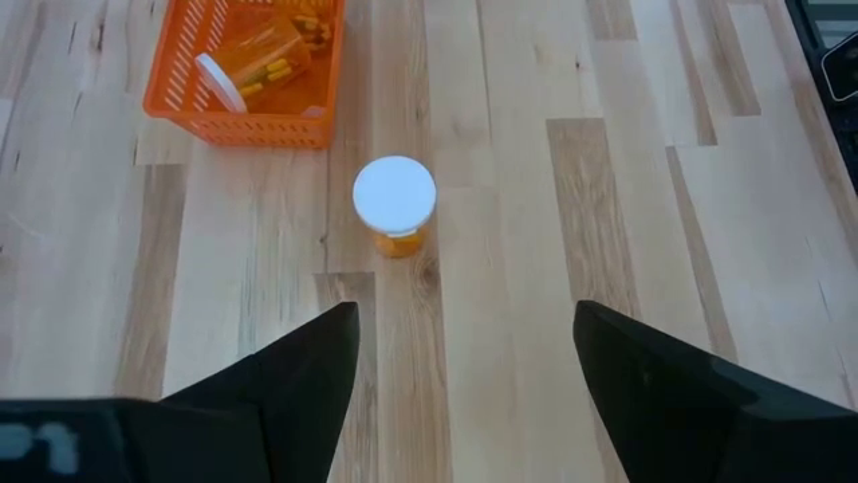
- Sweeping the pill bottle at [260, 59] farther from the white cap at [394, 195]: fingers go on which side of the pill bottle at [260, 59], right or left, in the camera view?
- right
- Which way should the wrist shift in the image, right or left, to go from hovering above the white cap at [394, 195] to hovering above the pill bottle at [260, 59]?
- left
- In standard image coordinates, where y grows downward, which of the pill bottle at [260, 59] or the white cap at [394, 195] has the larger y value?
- the white cap
